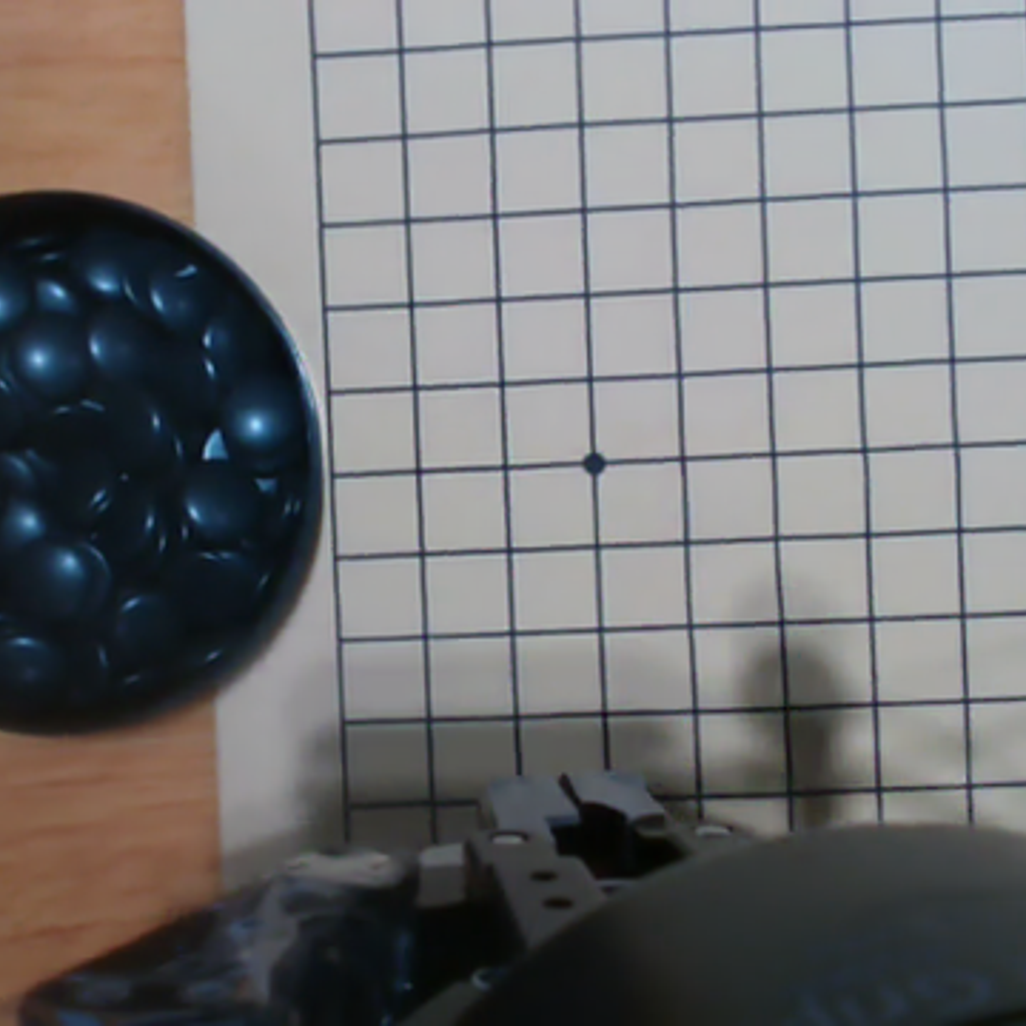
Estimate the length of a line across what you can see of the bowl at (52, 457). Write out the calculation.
True span ~ 13.1 cm
Edges: (52, 195), (52, 731)
Apparent span = 731 - 195 = 536 px
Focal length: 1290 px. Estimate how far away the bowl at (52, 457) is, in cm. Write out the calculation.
Depth = focal length * true span / apparent span = 1290 * 13.1 / 536 = 31.5 cm
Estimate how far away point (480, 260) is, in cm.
34.9
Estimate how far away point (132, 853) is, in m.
0.356
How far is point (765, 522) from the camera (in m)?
0.347
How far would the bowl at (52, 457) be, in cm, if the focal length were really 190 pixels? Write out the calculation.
Depth = focal length * true span / apparent span = 190 * 13.1 / 536 = 4.6 cm
